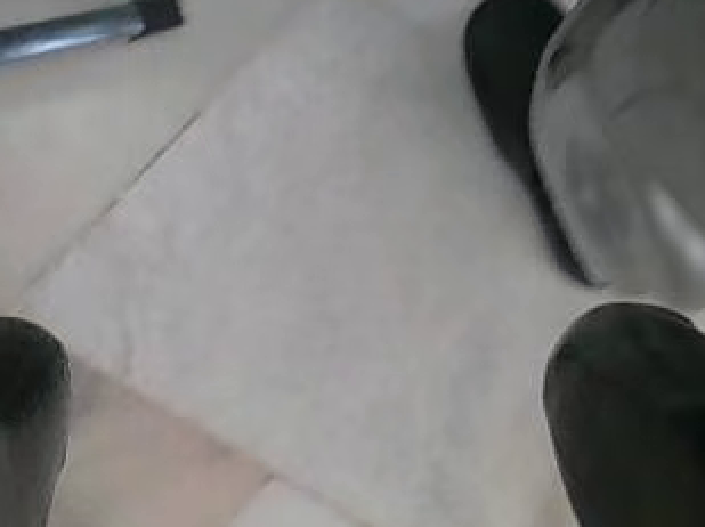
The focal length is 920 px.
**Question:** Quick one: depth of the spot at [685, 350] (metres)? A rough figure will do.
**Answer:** 0.09 meters or so.

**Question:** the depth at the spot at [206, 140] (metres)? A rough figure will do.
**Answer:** Around 0.60 meters.

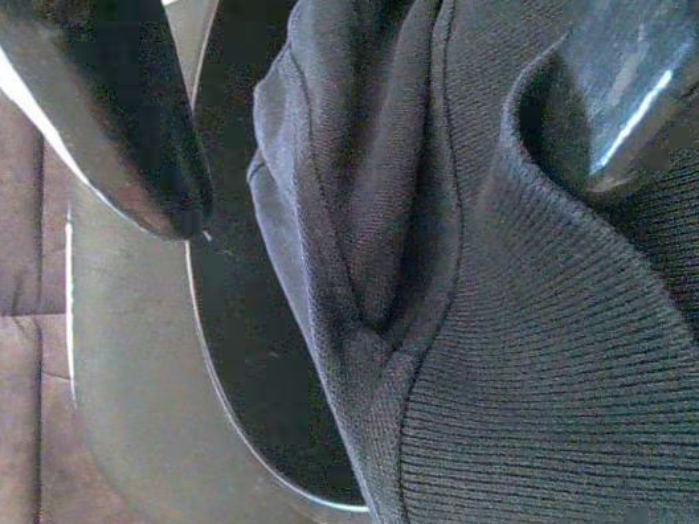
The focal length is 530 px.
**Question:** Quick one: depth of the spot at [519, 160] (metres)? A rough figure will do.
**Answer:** 0.08 meters or so.

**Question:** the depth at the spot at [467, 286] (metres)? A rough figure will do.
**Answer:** Around 0.10 meters.

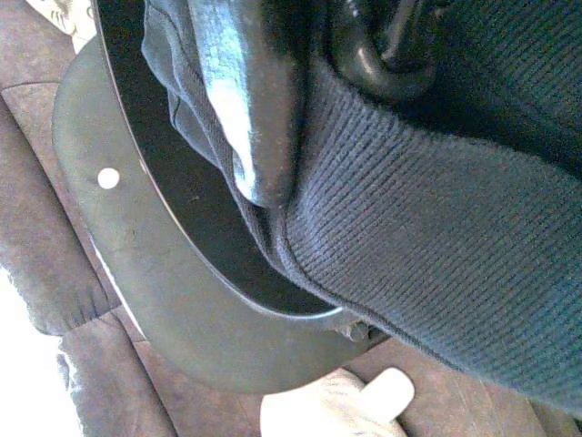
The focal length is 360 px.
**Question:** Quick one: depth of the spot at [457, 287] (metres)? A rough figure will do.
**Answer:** 0.06 meters or so.

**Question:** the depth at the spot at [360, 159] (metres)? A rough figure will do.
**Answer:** Around 0.06 meters.

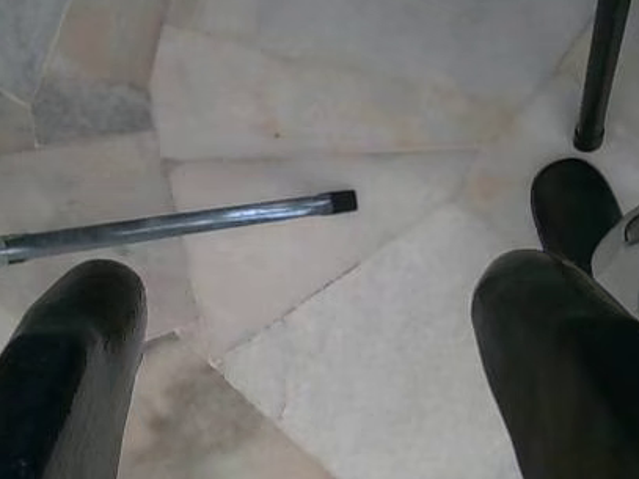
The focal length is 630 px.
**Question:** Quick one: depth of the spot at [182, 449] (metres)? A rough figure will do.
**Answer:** 0.72 meters or so.

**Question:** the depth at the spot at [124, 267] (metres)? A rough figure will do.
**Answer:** Around 0.10 meters.

